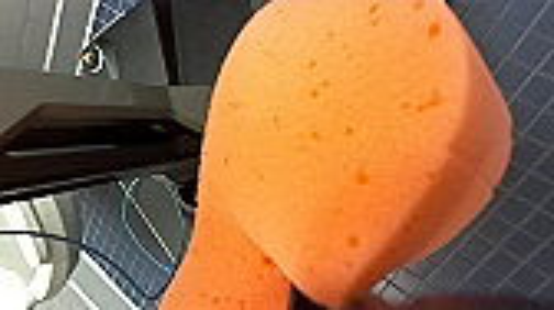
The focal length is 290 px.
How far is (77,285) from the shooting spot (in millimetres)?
1200

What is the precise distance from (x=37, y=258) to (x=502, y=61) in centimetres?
96.2

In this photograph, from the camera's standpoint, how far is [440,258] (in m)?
0.61

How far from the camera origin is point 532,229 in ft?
1.76

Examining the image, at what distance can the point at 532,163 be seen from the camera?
52.0 cm

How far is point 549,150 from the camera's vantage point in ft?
1.67

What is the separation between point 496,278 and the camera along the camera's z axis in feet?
1.89

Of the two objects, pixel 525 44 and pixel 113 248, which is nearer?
pixel 525 44

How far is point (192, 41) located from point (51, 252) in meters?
0.52

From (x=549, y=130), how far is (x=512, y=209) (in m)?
0.16

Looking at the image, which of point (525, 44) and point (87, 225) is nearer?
point (525, 44)

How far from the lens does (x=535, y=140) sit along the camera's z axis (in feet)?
1.68

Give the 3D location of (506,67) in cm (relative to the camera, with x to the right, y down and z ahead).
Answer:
(42.3, -16.1, 51.0)

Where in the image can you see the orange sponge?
(347, 140)

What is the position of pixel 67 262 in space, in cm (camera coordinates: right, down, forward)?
(-43.9, 22.8, 62.3)

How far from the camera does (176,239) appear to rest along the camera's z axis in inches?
20.67

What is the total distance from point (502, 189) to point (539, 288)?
0.20m

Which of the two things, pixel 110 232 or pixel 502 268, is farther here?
pixel 110 232
